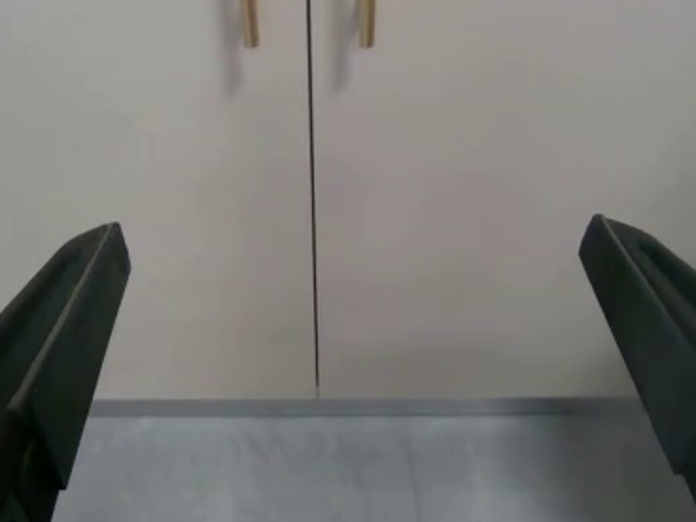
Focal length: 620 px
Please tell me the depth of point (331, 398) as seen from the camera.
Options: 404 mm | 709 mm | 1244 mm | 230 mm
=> 709 mm
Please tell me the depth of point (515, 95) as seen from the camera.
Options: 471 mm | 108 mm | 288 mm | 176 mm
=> 471 mm
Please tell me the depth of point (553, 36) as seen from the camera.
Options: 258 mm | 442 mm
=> 442 mm
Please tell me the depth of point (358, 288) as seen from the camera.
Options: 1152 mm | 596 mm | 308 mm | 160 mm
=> 596 mm
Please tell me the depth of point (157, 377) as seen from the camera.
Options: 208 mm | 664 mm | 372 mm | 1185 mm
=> 664 mm
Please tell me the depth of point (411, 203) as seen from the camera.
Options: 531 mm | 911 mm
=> 531 mm
